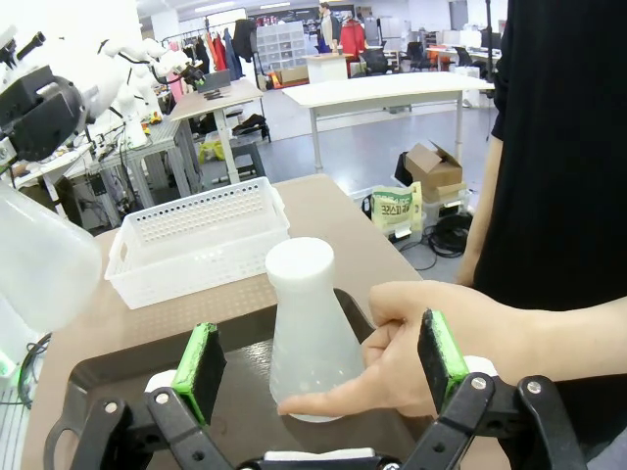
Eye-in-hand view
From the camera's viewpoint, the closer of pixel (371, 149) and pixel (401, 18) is pixel (371, 149).
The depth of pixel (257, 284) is 1.7 feet.
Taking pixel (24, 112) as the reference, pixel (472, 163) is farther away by 8.6 feet.
